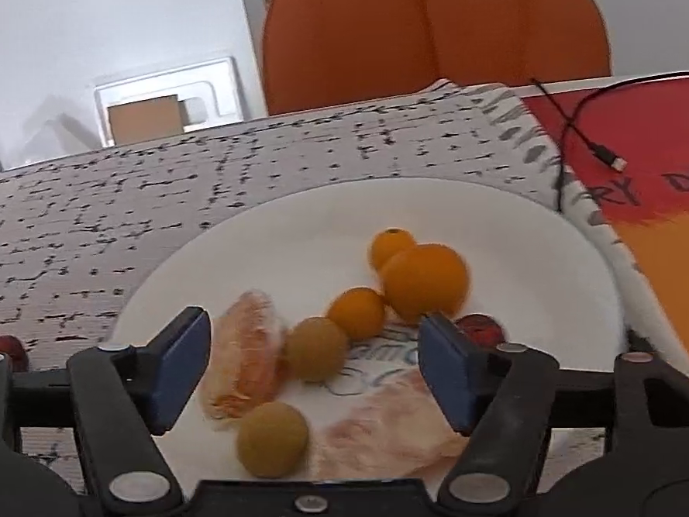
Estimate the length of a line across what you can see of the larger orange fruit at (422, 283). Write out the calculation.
Physical span ≈ 3.7 cm
Opposite edges: (384, 289), (469, 276)
Span in the image = √((469 − 384)² + (289 − 276)²) = 86 px
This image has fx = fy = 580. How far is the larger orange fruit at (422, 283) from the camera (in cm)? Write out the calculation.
Depth = focal length × physical span / span in the image = 580 × 3.7 / 86 = 25.0 cm
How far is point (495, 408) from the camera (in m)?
0.07
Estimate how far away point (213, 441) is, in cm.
20.2
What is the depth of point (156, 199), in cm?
42.6
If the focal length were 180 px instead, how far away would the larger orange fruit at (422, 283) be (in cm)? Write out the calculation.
Depth = focal length × physical span / span in the image = 180 × 3.7 / 86 = 7.7 cm
